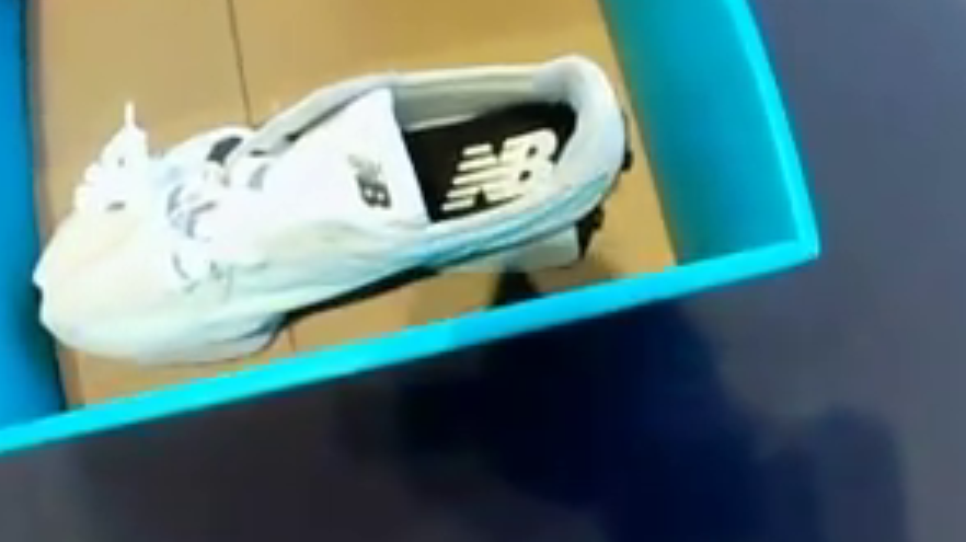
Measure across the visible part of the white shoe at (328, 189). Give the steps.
Real span ≈ 8.9 cm
Endpoints: (315, 88), (343, 303)
Apparent span = √((343 − 315)² + (303 − 88)²) = 217 px
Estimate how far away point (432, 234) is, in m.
0.26
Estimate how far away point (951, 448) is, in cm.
36.4
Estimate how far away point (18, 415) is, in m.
0.31
